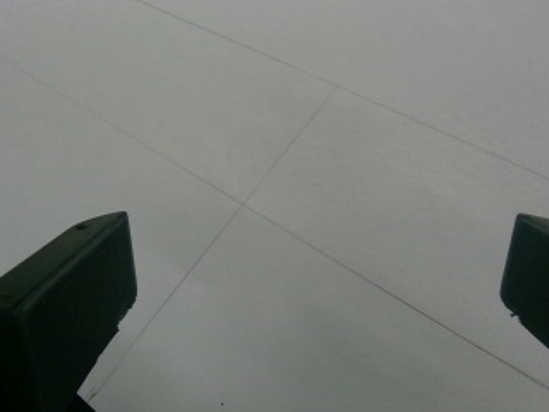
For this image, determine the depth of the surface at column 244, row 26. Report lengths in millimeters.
About 251 millimeters
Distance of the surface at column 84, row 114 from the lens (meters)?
About 0.230 meters
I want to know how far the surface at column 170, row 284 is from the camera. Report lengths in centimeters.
About 17.6 centimeters
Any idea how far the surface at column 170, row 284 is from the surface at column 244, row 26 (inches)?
About 7.0 inches
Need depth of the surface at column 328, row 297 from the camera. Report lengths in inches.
About 6.6 inches
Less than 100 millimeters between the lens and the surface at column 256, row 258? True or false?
False
